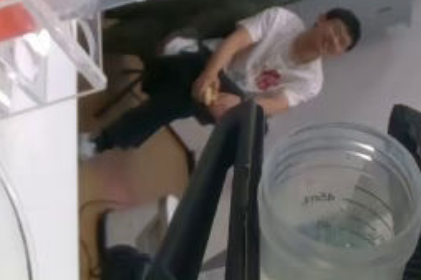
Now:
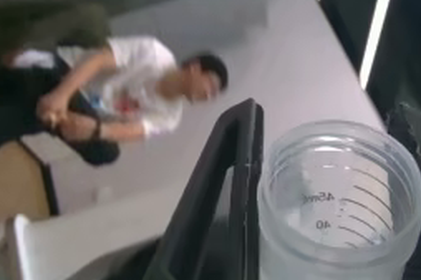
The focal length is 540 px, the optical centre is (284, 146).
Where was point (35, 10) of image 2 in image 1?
[193, 6]
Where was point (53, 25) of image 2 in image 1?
[205, 19]
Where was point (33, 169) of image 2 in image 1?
[180, 154]
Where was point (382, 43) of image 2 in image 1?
out of view
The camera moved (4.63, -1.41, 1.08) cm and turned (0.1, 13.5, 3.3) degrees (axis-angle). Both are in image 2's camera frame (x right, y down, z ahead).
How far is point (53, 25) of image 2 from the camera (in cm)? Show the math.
Match in image 1: (205, 19)
Lens distortion: small
Corrected for the turn = (205, 19) rotated by (-0.1, -13.5, -3.3) degrees = (60, 20)
Disparity in x = 60 - 53 = 7 px, too small to triangulate
Estimated depth ≈ 220.3 cm
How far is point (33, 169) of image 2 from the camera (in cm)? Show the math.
Match in image 1: (180, 154)
Lens distortion: small
Corrected for the turn = (180, 154) rotated by (-0.1, -13.5, -3.3) degrees = (40, 166)
Disparity in x = 40 - 33 = 7 px, too small to triangulate
Estimated depth ≈ 325.7 cm
